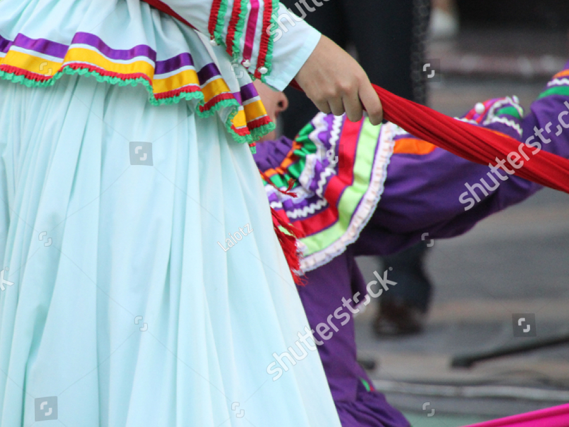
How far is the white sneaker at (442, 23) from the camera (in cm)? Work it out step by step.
Edges: (438, 8), (438, 39)
Real size across the line of sight ≈ 19.2 cm
Size in pixels = 39 - 8 = 31 px
Focal length ≈ 2170 px
Distance = focal length * real size / size in pixels = 2170 * 19.2 / 31 = 1344.0 cm
